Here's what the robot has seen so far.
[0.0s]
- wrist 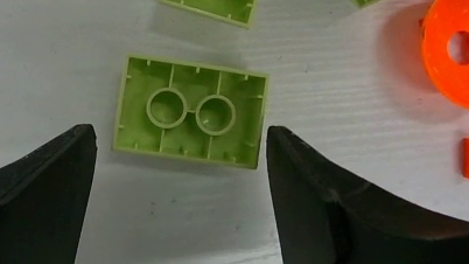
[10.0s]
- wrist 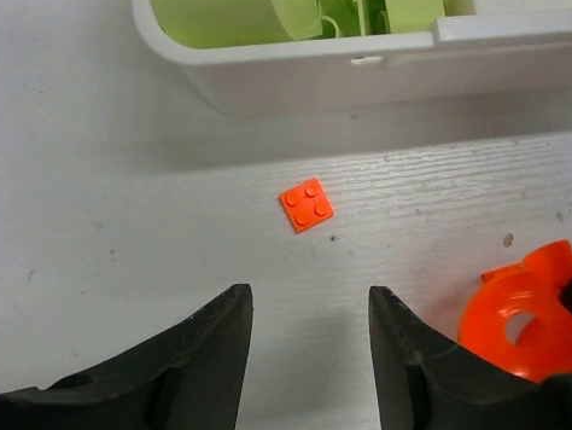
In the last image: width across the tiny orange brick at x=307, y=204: 0.017 meters
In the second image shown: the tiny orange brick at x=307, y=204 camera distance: 0.179 meters
